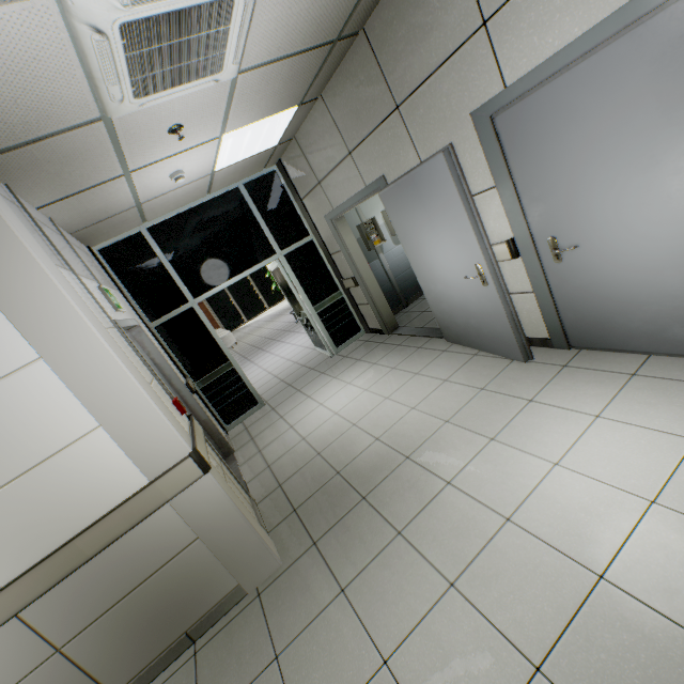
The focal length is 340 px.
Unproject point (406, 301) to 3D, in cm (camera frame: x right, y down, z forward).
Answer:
(127, -79, 674)

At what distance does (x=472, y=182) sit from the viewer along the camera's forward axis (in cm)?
298

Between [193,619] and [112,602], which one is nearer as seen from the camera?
[112,602]

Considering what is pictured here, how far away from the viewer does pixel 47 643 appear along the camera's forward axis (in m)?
2.02

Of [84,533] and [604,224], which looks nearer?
[84,533]

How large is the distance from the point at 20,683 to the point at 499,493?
306 cm

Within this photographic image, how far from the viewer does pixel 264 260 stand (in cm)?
568

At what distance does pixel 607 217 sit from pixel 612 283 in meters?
0.50

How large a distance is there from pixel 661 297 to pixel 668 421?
0.84 m

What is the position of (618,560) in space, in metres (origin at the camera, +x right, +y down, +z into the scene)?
(1.30, 1.03, 1.61)

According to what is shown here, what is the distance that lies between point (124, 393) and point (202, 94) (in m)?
2.32

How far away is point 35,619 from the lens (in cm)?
199

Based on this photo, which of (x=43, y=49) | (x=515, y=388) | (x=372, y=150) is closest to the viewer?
(x=43, y=49)

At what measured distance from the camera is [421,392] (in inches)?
147

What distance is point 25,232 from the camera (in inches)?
77.0

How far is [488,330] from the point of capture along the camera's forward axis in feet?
11.4

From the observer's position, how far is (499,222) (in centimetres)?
300

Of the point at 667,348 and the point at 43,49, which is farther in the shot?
the point at 667,348

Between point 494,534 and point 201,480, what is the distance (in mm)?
1876

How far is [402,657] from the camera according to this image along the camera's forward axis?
170cm

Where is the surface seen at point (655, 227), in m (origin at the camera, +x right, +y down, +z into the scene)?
(1.96, -0.72, 2.13)

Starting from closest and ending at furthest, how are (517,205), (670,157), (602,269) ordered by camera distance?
(670,157), (602,269), (517,205)

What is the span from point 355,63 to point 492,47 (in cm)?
147
